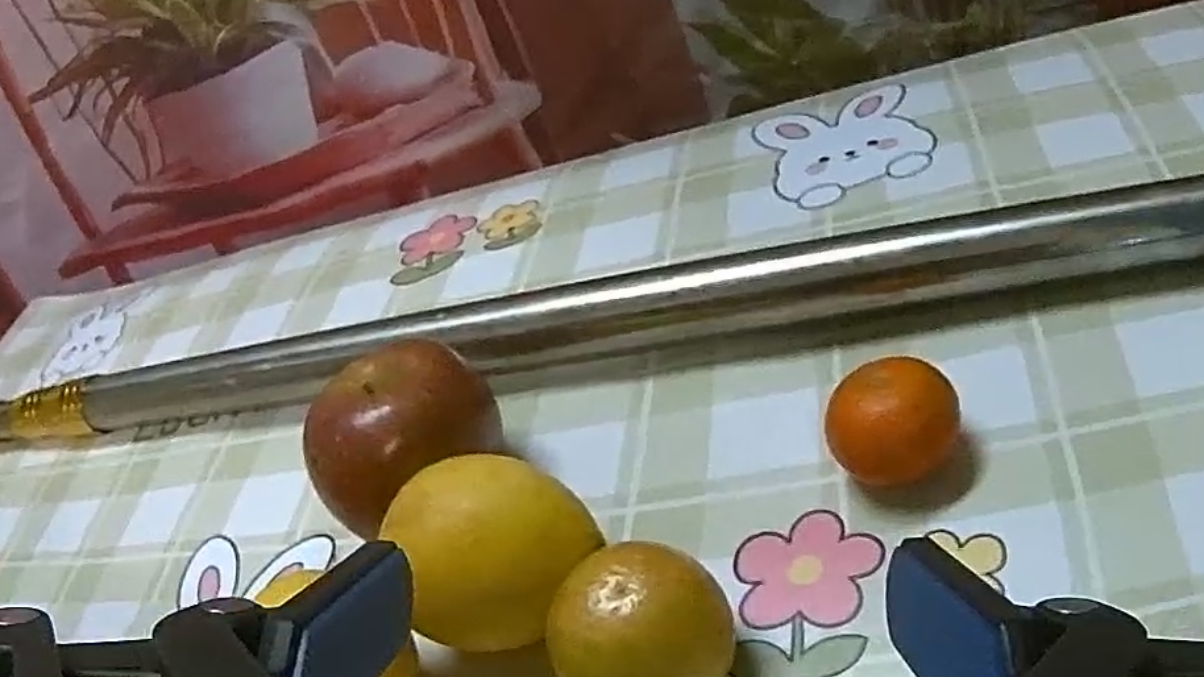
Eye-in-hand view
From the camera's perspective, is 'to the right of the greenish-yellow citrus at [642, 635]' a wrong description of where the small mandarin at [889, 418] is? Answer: no
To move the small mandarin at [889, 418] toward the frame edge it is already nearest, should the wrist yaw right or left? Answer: left
